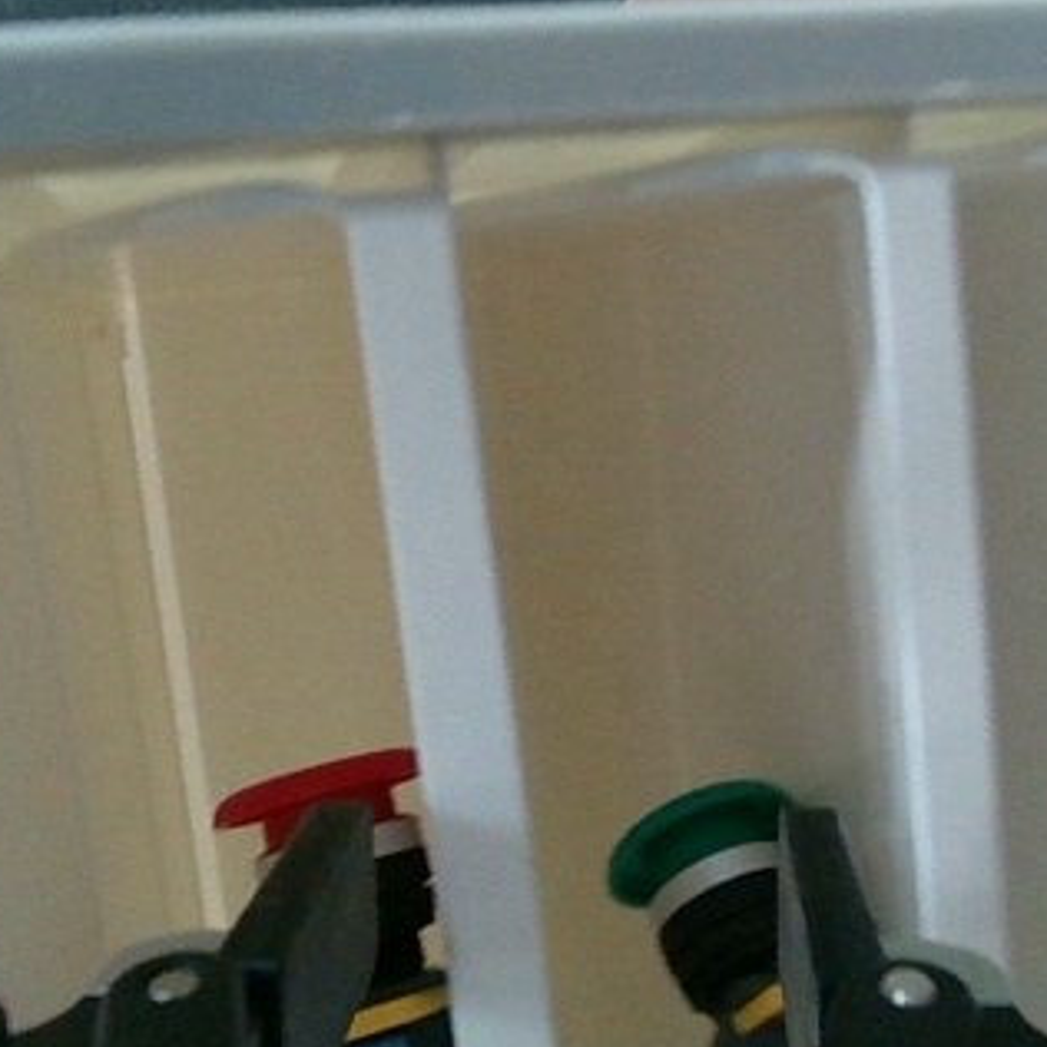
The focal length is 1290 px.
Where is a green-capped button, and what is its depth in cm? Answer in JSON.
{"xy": [700, 836], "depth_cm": 23.4}
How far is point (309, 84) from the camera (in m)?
0.14
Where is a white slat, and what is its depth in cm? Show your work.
Position in the image: (448, 714)
Endpoints: (412, 716), (510, 702)
Span in the image = √((510 − 412)² + (716 − 702)²) = 99 px
Real span ≈ 1.2 cm
Distance = focal length × real span / span in the image = 1290 × 1.2 / 99 = 15.6 cm
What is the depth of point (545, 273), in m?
0.22
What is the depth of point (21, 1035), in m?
0.12
